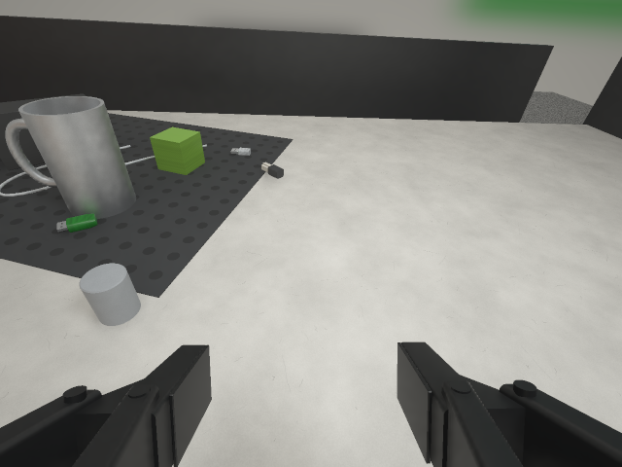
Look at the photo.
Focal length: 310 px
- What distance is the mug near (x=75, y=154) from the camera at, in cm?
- Approximately 29.4 cm.
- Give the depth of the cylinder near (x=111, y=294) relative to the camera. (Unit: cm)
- Approximately 21.6 cm.
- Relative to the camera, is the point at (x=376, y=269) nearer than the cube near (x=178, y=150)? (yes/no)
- Yes.
